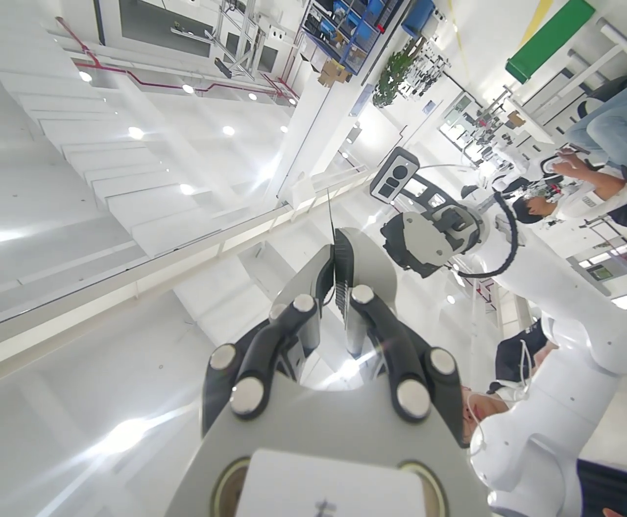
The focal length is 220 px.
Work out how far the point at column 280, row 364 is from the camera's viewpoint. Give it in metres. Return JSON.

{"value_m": 0.07}

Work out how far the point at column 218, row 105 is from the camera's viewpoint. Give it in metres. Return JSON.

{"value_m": 5.21}

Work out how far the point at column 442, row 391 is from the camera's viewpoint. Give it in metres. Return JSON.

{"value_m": 0.06}

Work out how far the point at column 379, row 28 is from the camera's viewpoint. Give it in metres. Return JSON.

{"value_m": 4.04}

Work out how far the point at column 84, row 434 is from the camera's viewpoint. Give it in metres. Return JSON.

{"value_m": 2.71}

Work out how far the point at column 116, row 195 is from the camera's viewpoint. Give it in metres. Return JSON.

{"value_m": 3.42}

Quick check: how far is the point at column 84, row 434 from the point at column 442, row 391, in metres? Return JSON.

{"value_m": 4.76}

